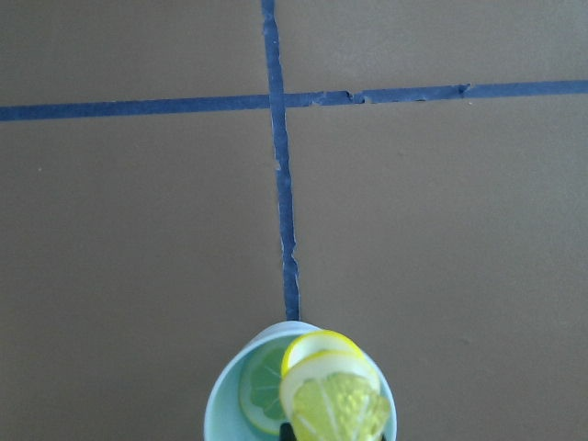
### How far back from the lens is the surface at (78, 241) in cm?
It's 26.2 cm away.

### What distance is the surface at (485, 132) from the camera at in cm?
It's 29.1 cm away.

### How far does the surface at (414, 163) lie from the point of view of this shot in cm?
Looks like 28.5 cm.

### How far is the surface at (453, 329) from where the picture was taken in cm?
27.0 cm or so.

